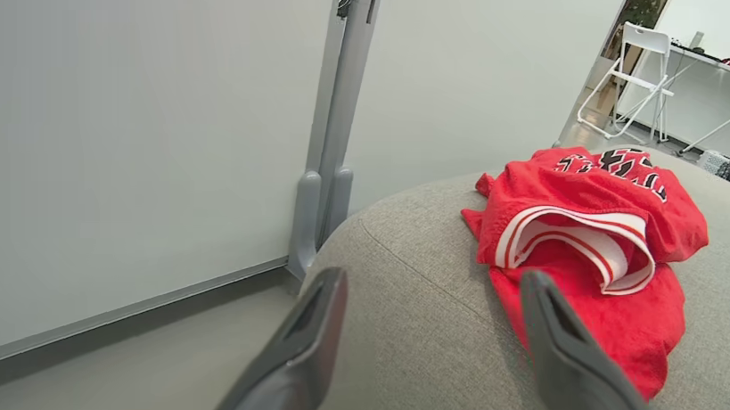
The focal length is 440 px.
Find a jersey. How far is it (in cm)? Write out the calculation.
Pixel: (588, 218)
Edge pixels: (487, 205), (682, 291)
Size in the image = sqrt((682 - 487)^2 + (291 - 205)^2) = 213 px
Real size ≈ 15.8 cm
Distance from the camera = focal length * real size / size in the image = 440 * 15.8 / 213 = 32.6 cm
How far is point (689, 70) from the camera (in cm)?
350.4
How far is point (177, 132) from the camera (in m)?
0.490
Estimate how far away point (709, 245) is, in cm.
52.7
